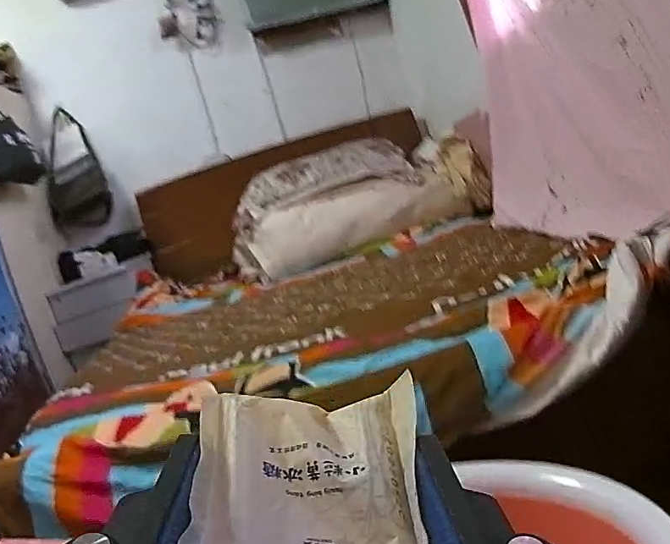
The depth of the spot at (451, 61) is 2.0 m.
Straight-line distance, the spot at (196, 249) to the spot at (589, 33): 1.9 m.
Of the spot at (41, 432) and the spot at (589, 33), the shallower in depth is the spot at (41, 432).
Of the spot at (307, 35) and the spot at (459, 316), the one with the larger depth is the spot at (307, 35).
